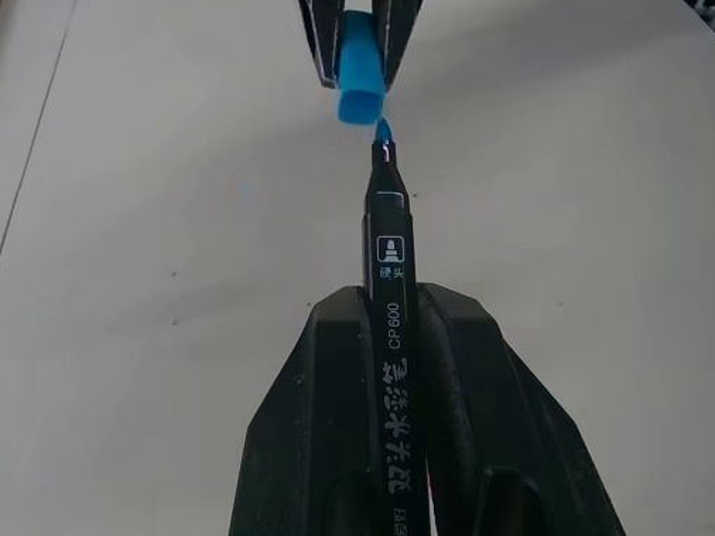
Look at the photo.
Query: What is the distance between the camera and the black marker at x=387, y=344? Answer in cm. Round it. Reply in plain English.
Result: Along the camera's viewing axis, the black marker at x=387, y=344 is 9cm out.
Query: How far from the camera would you say the surface at x=352, y=317 is? Answer in cm. Round it. Reply in plain English.
Result: In this image, the depth of the surface at x=352, y=317 is roughly 8cm.
Query: What's the z-distance of the surface at x=19, y=30 from the camera? Answer in cm. Round it. Reply in plain English.
Result: The surface at x=19, y=30 is at a depth of 43cm.
Query: Need depth of the surface at x=71, y=118 from the camera. Answer in cm. Round it. Reply in plain English.
Result: The depth of the surface at x=71, y=118 is 34cm.
Query: Please tell me the depth of the surface at x=539, y=293 as seen from the camera. Answer in cm. Round it. Reply in plain English.
Result: The distance between the lens and the surface at x=539, y=293 is 21cm.
Query: Tell me the distance between the surface at x=407, y=399 and the black marker at x=387, y=344. Answer in cm. Round it. Reply in plain English.
Result: From the surface at x=407, y=399 to the black marker at x=387, y=344 it is 1cm.
